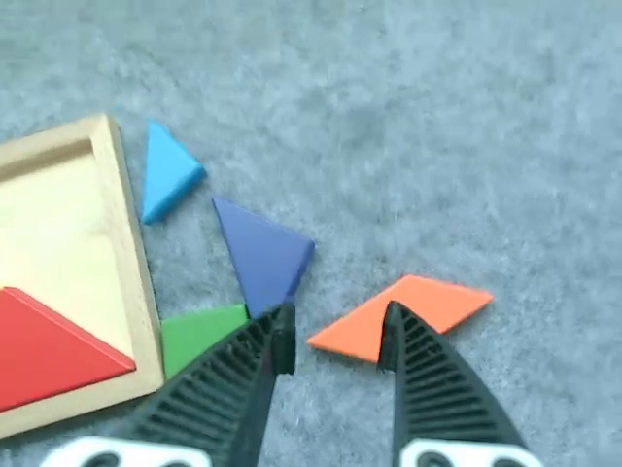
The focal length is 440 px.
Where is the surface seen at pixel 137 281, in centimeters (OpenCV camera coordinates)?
(-7.9, 2.0, 18.8)

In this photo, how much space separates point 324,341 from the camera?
179mm

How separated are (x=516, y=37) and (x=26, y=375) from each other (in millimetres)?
264

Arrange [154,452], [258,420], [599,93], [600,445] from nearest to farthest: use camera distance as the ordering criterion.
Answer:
[154,452], [258,420], [600,445], [599,93]

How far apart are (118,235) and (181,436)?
0.136m

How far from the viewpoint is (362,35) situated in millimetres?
215

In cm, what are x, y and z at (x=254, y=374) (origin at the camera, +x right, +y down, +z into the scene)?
(-1.5, 3.1, 9.8)

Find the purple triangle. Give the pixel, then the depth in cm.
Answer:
(261, 256), 18.7 cm

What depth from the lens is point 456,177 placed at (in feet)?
0.649

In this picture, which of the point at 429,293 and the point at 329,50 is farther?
the point at 329,50

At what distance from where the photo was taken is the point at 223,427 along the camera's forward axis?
8.1cm

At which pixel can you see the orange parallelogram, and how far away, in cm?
(431, 300), 18.0 cm

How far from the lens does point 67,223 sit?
0.200 m

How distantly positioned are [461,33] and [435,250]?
10.7 centimetres

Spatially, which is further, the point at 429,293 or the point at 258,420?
the point at 429,293

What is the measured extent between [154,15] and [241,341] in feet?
0.623

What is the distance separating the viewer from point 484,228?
193 millimetres

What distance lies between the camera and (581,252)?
0.188 meters

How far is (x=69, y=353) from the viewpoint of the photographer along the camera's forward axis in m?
0.181
